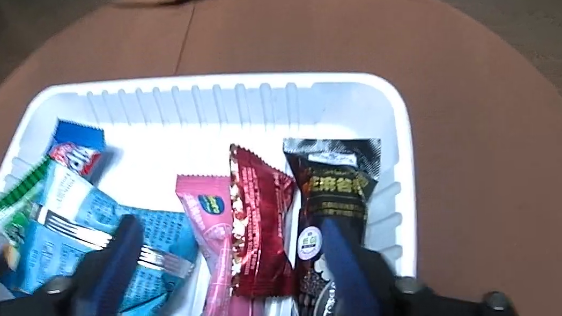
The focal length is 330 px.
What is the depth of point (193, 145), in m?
0.207
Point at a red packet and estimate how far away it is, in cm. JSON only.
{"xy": [264, 225], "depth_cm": 14.4}
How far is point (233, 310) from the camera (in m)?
0.132
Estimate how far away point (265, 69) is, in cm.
22.5
